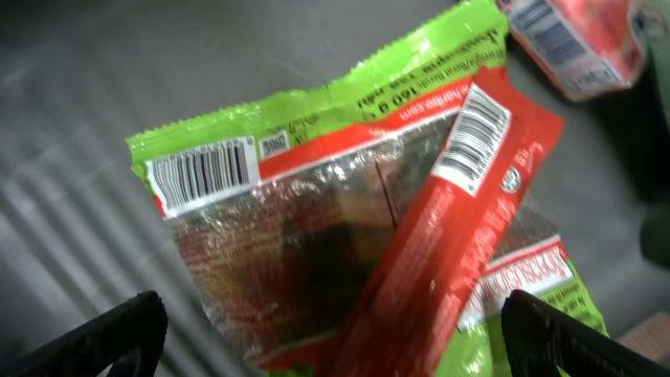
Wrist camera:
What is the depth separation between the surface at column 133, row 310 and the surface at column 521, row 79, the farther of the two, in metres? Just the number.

0.053

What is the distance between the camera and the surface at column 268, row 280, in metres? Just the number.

0.110

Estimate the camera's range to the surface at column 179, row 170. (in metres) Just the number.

0.114

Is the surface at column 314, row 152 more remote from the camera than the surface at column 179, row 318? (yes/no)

no

